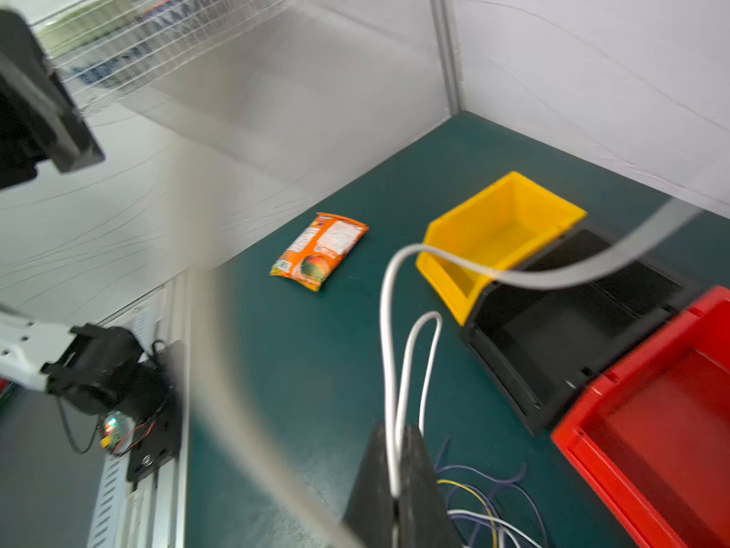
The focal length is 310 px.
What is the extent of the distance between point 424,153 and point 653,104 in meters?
0.417

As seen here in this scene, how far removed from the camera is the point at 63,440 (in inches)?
21.29

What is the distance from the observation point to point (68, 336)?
15.71 inches

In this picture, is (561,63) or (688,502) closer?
(688,502)

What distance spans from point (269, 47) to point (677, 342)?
0.700m

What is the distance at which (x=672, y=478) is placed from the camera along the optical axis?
0.237m

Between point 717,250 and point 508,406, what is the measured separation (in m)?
0.320

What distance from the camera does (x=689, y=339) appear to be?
0.844 ft

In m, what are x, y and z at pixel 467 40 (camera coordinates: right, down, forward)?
(0.227, -0.478, 0.648)

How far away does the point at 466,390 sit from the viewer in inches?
13.76

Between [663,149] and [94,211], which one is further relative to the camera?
[94,211]

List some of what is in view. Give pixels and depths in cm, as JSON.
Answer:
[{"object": "orange snack packet", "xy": [320, 249], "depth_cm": 57.0}]

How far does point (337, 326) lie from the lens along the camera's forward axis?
478 mm

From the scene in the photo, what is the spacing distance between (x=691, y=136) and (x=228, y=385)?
0.719 meters

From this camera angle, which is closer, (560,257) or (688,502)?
(688,502)

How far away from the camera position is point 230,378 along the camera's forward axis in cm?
49.4

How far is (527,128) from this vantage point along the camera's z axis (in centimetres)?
61.1

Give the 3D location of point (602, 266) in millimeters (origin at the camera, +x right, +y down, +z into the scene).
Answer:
(264, -7, 318)
